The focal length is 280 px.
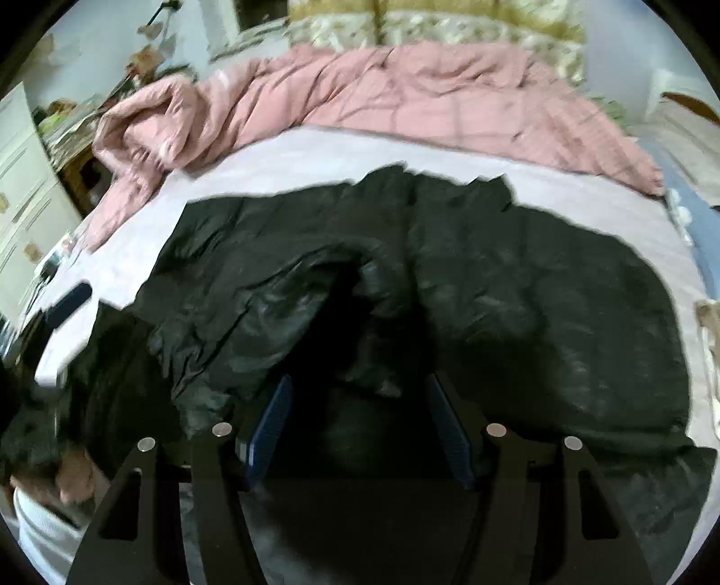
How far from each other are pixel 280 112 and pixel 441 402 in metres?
0.641

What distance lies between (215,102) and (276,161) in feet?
0.803

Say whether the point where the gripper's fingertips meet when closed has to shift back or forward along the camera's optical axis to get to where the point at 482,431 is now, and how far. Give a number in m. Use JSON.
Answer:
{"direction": "back", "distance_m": 0.057}

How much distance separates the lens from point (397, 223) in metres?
0.246

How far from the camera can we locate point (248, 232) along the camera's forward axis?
0.265 meters

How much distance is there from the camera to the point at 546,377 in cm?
15.1

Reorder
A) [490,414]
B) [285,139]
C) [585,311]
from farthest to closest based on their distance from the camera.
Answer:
[285,139], [585,311], [490,414]

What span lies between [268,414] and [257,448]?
0.015 m

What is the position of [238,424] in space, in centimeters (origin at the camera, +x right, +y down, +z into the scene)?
(-3.8, 3.8, 7.6)

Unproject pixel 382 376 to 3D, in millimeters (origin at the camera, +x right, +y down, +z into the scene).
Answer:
(14, 44, 164)

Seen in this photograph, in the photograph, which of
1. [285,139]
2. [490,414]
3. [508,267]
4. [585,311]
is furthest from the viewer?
[285,139]

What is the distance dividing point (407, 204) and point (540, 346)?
19.0 centimetres

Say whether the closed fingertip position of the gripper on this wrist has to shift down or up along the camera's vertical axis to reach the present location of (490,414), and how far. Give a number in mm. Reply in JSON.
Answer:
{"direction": "down", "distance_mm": 30}

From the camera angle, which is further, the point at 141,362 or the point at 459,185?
the point at 459,185

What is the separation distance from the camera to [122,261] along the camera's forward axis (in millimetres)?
331

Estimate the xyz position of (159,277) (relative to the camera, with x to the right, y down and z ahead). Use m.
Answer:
(-0.207, -0.027, 0.232)

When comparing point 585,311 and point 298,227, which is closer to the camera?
point 585,311

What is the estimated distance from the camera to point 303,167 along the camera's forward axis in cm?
41.0

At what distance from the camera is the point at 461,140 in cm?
38.0

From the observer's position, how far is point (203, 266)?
0.821ft

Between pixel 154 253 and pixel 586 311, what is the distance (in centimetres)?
51.8

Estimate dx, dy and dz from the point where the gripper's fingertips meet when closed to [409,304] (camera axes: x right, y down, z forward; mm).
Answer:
(34, -36, 60)

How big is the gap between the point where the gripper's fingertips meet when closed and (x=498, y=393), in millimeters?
92

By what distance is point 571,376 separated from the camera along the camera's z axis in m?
0.146

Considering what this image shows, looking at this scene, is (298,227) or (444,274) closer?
(444,274)

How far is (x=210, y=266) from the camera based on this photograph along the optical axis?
0.804ft

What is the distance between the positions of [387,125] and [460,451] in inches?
20.24
